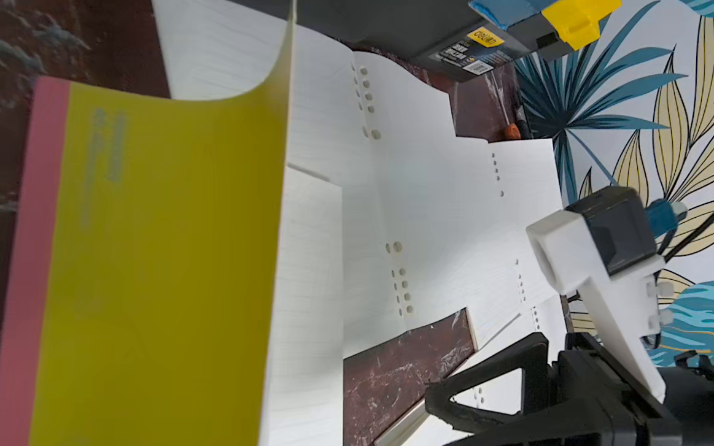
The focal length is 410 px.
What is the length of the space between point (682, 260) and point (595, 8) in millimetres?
498

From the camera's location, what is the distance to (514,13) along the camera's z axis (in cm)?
30.8

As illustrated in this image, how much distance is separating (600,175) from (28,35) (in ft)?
2.45

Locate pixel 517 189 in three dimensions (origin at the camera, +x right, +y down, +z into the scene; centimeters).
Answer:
(22.4, -4.3, 54.8)

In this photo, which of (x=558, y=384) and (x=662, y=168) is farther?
(x=662, y=168)

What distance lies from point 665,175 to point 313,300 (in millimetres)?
659

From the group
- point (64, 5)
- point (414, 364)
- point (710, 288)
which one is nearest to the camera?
point (64, 5)

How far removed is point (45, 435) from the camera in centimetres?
15.7

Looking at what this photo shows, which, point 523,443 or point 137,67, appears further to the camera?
point 137,67

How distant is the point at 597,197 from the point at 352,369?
0.18 m

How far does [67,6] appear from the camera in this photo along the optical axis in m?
0.20

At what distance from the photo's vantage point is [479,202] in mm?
468

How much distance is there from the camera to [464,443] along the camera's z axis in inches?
6.58

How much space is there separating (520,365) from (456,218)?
216mm

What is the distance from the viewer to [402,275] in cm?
32.8

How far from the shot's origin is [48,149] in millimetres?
185

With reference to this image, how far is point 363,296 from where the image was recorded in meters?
0.29

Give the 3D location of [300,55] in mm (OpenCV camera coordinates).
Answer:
(-34, -103, 301)

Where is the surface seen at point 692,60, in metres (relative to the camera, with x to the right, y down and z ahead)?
(0.515, -0.235, 0.584)

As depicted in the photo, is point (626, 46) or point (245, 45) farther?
point (626, 46)

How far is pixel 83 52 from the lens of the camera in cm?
20.4

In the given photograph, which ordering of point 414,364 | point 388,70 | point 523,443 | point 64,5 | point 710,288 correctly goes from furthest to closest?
point 710,288 > point 388,70 > point 414,364 > point 64,5 > point 523,443

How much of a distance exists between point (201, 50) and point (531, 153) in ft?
1.51
